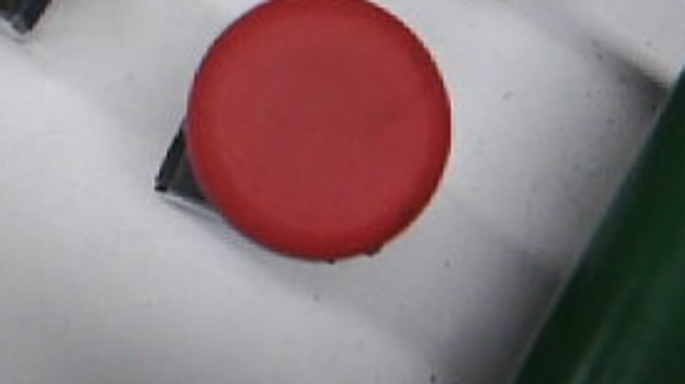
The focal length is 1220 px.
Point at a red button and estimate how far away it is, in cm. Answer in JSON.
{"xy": [317, 110], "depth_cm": 17.2}
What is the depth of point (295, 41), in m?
0.17
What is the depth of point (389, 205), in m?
0.17
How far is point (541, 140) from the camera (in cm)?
25.5
